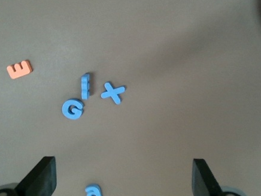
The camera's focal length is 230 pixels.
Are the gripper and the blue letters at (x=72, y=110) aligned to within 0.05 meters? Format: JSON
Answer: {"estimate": false}
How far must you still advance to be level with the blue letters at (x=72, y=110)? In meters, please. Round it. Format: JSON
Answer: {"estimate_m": 0.20}
